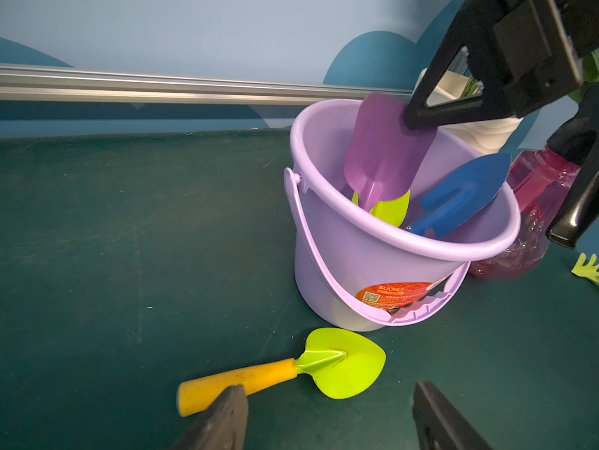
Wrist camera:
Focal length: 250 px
Would telling the robot to swing its gripper rightward in the camera frame send it away from it or toward it, with respect to the pink spray bottle at <536, 195>? toward it
If the camera had to face the pink spray bottle at <536, 195> squarely, which way would it rotate, left or right? right
